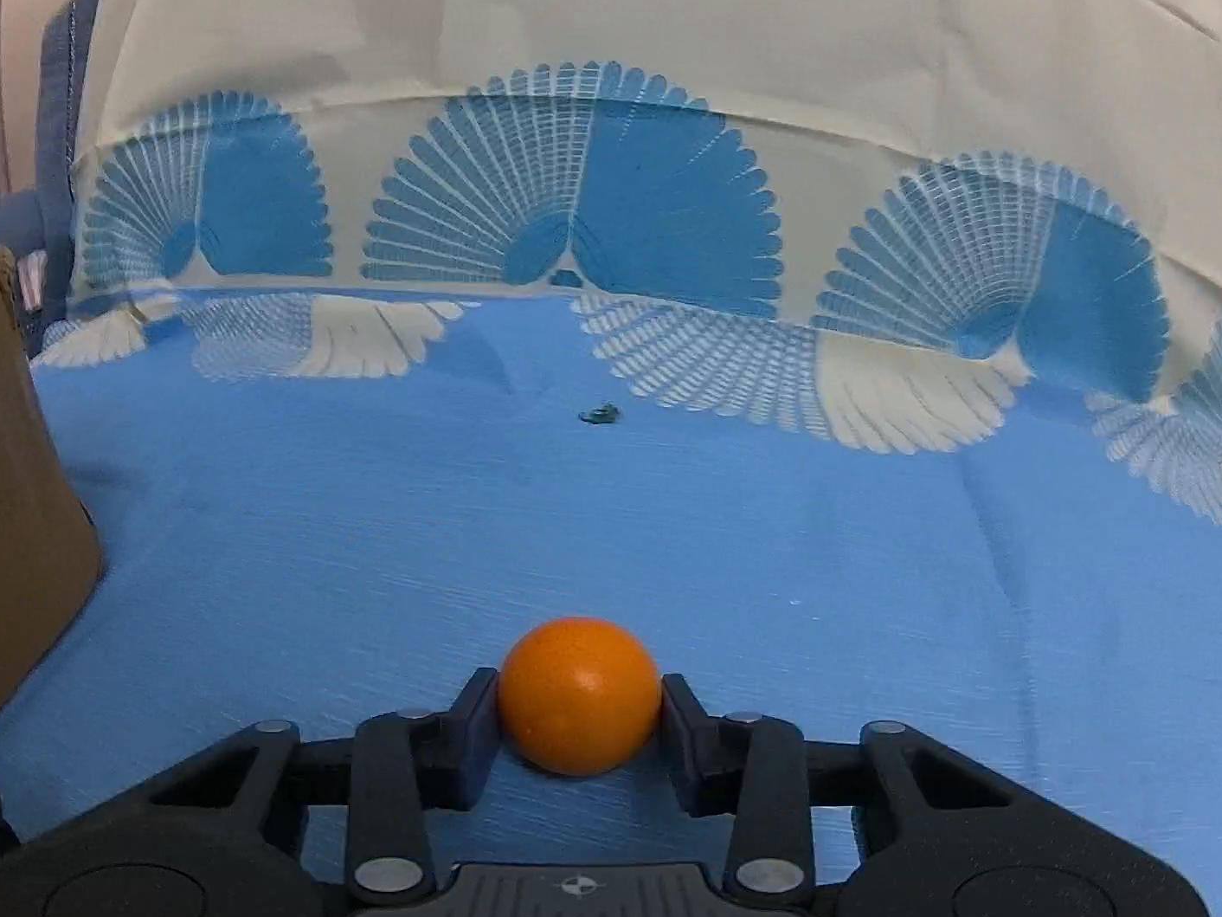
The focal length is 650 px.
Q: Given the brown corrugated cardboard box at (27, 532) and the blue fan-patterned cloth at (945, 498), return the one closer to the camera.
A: The brown corrugated cardboard box.
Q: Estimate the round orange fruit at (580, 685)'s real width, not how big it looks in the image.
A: 3.3 cm.
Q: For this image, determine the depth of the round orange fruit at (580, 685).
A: 12.2 cm.
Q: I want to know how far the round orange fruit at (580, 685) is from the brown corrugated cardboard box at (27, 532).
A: 19.7 cm.
